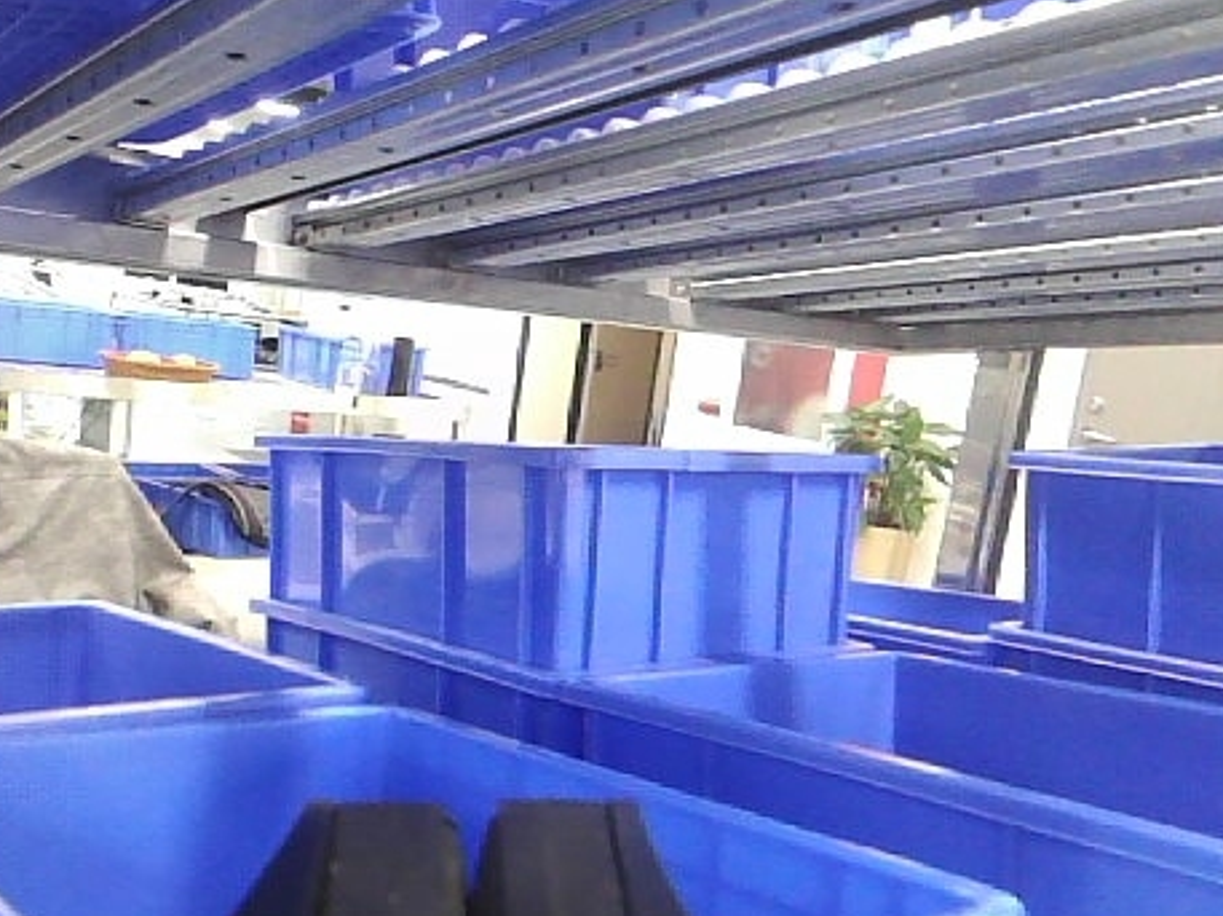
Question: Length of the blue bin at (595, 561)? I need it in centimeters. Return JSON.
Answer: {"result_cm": 47.9}

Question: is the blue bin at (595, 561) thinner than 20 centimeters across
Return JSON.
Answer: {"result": true}

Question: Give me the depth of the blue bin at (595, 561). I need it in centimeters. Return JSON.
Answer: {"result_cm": 89.1}

